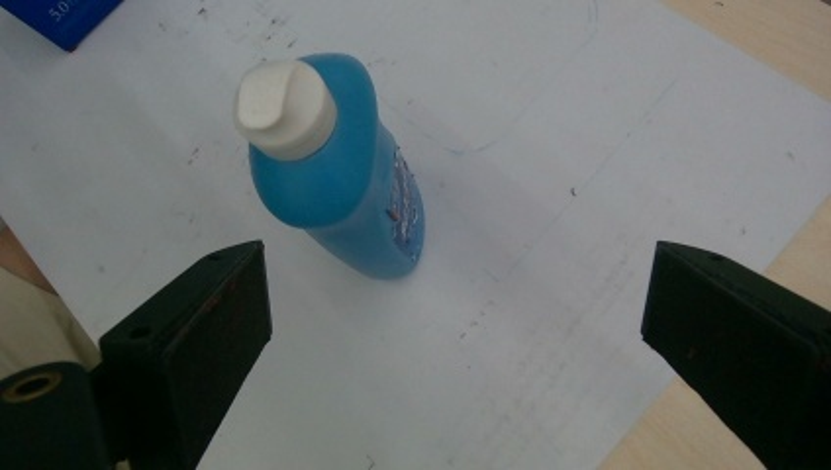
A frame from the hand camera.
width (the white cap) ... 3.3 centimeters.
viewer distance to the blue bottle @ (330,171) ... 15.8 centimeters.
